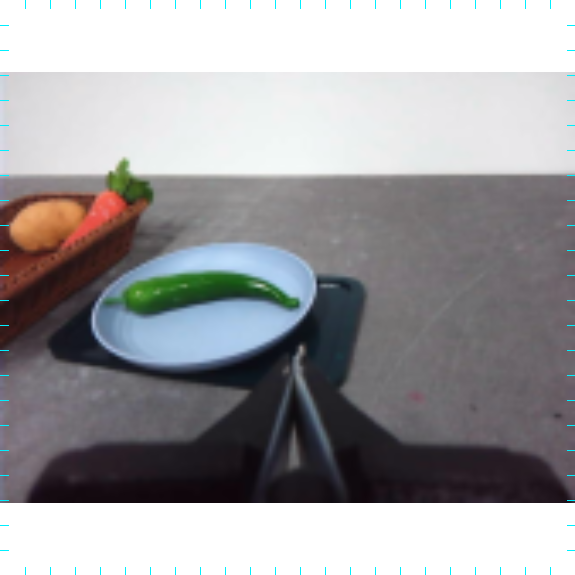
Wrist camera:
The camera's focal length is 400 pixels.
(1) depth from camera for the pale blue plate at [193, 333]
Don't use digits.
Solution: Three hundred sixty-one millimetres
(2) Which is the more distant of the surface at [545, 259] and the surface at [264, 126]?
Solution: The surface at [264, 126]
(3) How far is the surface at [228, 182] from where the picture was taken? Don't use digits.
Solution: Seven hundred fifty-six millimetres
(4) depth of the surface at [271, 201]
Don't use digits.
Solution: Six hundred fifty-three millimetres
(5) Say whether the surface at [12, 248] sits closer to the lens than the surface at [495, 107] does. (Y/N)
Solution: Y
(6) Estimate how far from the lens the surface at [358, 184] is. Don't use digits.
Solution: Six hundred eighty-six millimetres
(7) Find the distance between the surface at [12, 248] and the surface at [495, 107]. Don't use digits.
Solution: Seven hundred fifteen millimetres
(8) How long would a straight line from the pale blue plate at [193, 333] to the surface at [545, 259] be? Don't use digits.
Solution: Three hundred sixty-four millimetres
